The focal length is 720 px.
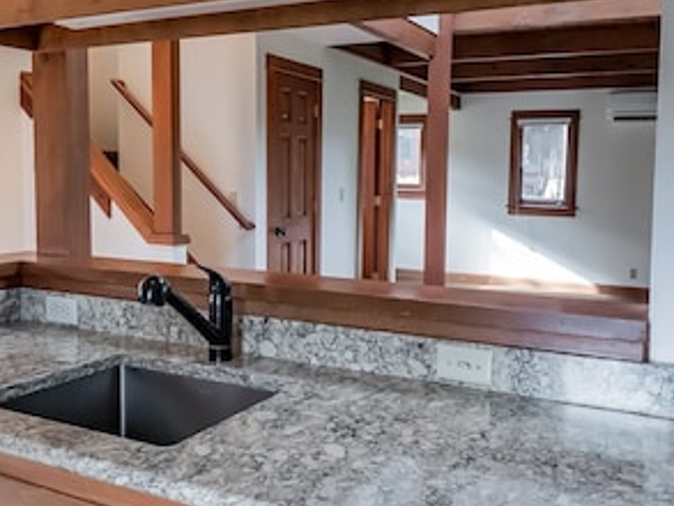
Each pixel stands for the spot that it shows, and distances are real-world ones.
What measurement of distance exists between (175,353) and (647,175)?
22.7ft

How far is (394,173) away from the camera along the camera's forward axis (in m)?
7.38

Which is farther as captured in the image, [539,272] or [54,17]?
[539,272]

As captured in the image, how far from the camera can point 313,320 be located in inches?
65.8

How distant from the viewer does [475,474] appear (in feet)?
3.51

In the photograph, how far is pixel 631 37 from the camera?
4.66 m

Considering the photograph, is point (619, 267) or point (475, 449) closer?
point (475, 449)

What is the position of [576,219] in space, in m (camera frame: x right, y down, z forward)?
(2.66, -0.37, 7.96)

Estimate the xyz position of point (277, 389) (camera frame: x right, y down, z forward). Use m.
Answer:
(-0.12, 0.28, 1.50)

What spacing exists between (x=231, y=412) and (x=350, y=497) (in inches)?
26.7

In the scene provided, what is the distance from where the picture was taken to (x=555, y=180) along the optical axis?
26.6 feet

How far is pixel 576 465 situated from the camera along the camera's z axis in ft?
3.63

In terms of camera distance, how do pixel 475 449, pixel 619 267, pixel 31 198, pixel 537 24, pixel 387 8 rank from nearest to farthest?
pixel 475 449 → pixel 387 8 → pixel 537 24 → pixel 31 198 → pixel 619 267

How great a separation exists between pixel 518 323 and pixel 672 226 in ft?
1.12

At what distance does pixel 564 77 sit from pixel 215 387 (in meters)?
6.44

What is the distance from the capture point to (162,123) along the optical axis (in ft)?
12.5

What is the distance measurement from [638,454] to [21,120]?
4.44 meters

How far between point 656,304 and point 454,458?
522 millimetres

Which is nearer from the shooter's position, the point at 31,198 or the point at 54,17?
the point at 54,17

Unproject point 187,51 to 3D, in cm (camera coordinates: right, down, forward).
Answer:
(-102, -138, 491)

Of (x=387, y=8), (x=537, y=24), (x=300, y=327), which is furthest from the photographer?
(x=537, y=24)

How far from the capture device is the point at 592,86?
7.44m

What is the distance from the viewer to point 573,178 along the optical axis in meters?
7.91
